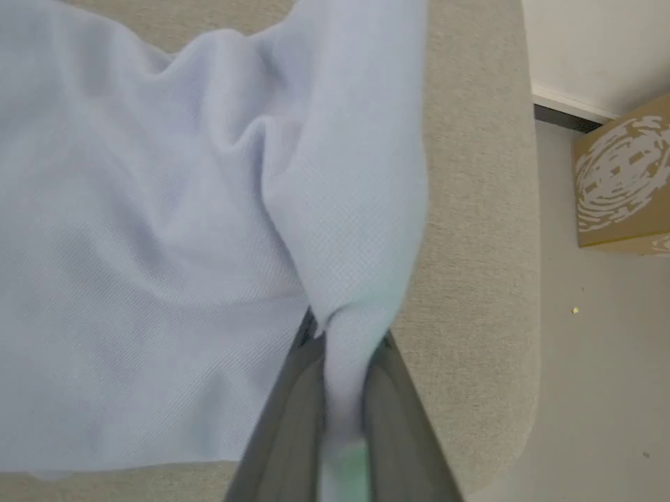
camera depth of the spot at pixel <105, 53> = 17.0 cm
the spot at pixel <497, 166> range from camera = 25.3 cm
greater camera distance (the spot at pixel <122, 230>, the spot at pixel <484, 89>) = The spot at pixel <484, 89>
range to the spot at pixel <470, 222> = 23.9 cm
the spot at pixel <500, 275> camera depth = 23.5 cm
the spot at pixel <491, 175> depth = 25.0 cm
